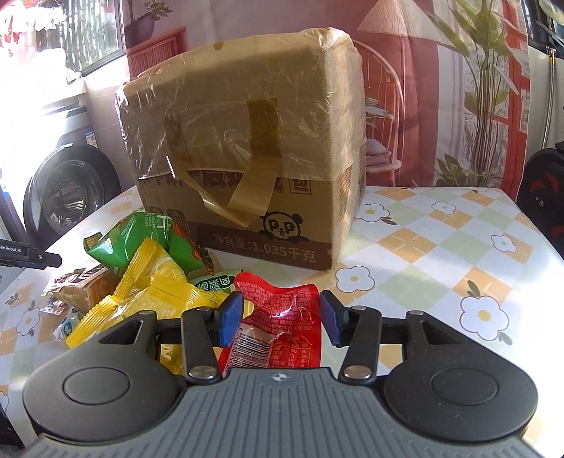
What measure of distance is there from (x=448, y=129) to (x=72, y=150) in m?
1.297

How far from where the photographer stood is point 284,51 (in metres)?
0.165

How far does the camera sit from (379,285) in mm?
238

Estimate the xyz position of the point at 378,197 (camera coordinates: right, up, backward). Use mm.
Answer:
(156, 54, -396)

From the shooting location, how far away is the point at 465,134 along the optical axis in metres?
0.581

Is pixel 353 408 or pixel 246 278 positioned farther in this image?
pixel 246 278

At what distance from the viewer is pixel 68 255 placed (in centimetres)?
36.3

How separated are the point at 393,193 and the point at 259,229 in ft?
0.827

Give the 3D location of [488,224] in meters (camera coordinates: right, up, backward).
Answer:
(0.298, 0.010, -0.289)

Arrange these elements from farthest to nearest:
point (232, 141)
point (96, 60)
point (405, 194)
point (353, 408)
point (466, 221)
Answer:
1. point (96, 60)
2. point (405, 194)
3. point (466, 221)
4. point (232, 141)
5. point (353, 408)

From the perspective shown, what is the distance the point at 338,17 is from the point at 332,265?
59.0 cm

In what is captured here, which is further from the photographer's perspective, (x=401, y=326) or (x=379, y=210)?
(x=379, y=210)

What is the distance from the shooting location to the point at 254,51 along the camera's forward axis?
0.171 m

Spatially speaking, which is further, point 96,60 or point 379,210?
point 96,60

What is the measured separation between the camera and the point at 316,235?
0.246 meters

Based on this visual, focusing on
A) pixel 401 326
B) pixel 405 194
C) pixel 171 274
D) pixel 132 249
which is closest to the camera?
pixel 401 326

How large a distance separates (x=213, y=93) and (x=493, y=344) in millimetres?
328

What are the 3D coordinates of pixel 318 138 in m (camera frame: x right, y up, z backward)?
(0.030, 0.073, -0.196)

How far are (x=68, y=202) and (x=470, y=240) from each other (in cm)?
153.2

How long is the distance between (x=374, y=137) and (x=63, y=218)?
146.1 centimetres

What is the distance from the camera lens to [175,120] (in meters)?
0.242

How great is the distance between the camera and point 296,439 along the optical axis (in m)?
0.037

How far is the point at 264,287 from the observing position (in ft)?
0.466
